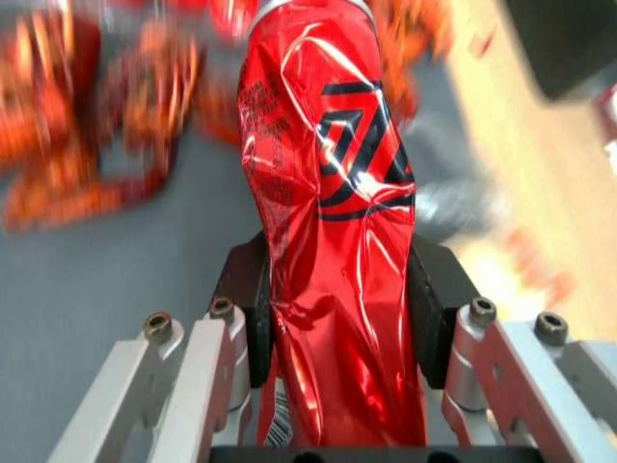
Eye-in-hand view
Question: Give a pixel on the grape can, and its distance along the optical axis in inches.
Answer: I can't find the grape can in this picture.

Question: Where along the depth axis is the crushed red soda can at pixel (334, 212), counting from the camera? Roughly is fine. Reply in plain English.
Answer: Estimated at 3 inches.

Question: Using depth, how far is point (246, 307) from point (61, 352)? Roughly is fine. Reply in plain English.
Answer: I'd say 4 inches.

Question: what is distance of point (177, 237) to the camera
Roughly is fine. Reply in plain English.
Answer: Roughly 6 inches.

